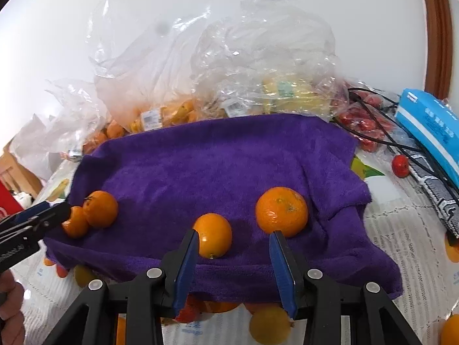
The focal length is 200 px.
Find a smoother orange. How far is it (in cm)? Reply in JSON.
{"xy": [281, 210], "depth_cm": 14.6}
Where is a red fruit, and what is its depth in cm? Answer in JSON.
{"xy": [399, 164], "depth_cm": 17.9}
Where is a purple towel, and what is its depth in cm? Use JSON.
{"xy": [167, 177], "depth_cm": 24.6}
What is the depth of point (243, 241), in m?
0.17
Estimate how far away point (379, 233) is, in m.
0.14
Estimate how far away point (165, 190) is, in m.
0.23
